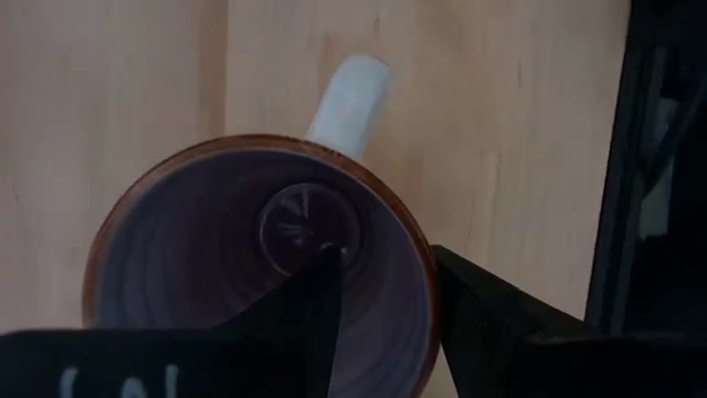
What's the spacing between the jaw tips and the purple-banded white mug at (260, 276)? The gap is 5.0cm.
